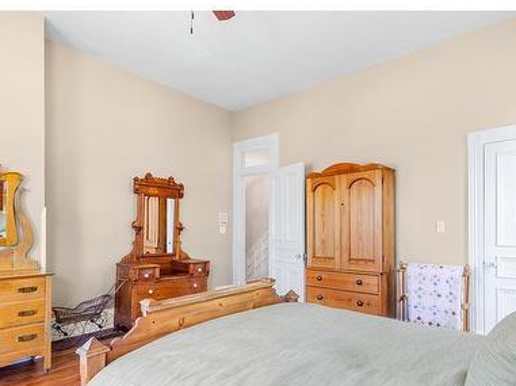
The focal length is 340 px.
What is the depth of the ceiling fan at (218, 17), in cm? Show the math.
Endpoints: (189, 16), (236, 15)
Actual span ≈ 36.5 cm
Apparent span = √((236 − 189)² + (16 − 15)²) = 47 px
Distance = focal length × actual span / apparent span = 340 × 36.5 / 47 = 264.0 cm
